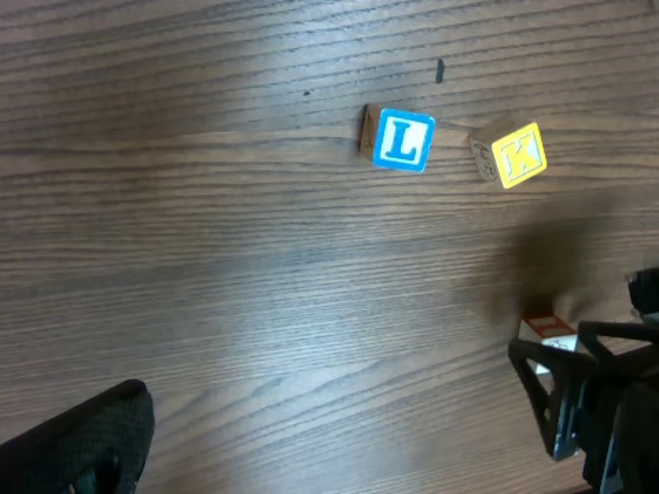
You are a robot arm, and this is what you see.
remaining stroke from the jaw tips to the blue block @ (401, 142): 17 cm
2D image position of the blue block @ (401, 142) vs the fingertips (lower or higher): higher
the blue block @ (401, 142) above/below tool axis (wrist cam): 2 cm up
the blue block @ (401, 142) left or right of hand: right
